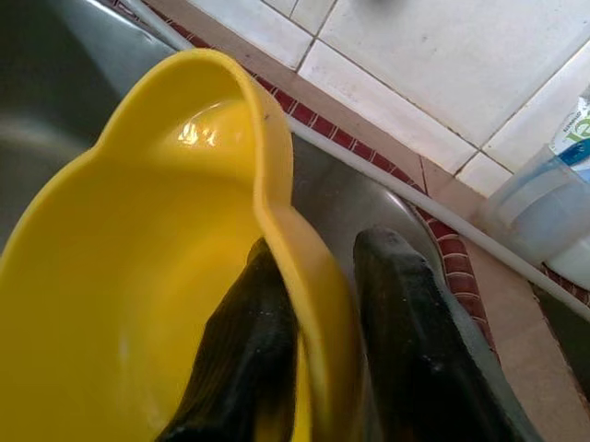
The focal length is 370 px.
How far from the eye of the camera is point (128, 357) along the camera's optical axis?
13.9cm

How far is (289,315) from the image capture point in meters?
0.063

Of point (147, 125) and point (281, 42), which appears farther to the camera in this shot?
point (281, 42)

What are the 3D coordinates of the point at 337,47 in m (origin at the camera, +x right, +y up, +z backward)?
(0.040, 0.158, -0.345)

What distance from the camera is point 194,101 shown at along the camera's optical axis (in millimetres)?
97

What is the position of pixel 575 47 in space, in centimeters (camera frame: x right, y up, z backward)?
(24.0, 14.5, -31.7)

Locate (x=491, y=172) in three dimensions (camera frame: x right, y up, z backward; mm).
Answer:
(205, 46, -385)

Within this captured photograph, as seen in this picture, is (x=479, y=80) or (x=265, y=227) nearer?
(x=265, y=227)

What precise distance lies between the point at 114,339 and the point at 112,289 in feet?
0.061

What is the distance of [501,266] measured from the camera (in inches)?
11.67

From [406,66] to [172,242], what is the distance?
0.295 m

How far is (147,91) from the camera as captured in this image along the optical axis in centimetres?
9.8

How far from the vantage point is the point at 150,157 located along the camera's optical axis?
0.113 metres

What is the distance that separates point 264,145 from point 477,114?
349 millimetres

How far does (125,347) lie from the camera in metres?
0.138

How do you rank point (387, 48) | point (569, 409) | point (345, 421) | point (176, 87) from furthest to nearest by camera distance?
point (387, 48) > point (569, 409) > point (176, 87) > point (345, 421)

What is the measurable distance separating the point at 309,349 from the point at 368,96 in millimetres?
341

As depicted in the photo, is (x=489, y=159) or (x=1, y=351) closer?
(x=1, y=351)

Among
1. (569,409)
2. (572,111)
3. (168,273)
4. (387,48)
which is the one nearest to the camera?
(168,273)

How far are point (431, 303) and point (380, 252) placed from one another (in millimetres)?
18

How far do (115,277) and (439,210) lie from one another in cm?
24.2

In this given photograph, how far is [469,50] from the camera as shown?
0.329 meters

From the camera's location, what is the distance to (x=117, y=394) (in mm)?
136
